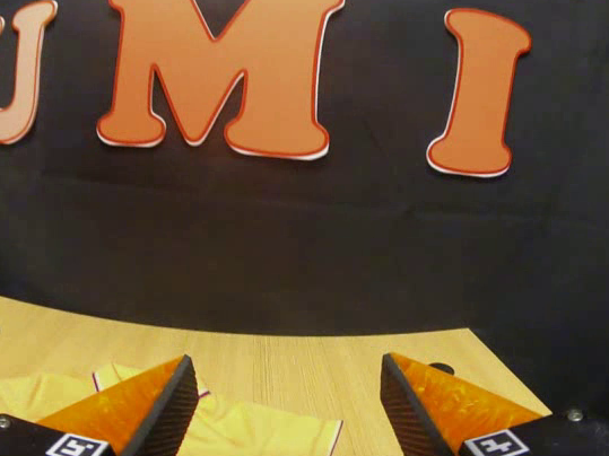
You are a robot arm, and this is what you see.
Pixel (155, 303) sits 23.3 in from the camera.
From the camera's viewpoint, the farther of pixel (321, 349) and pixel (264, 182) is pixel (321, 349).
Of pixel (270, 44) and pixel (376, 156), the more remote from the camera is pixel (376, 156).
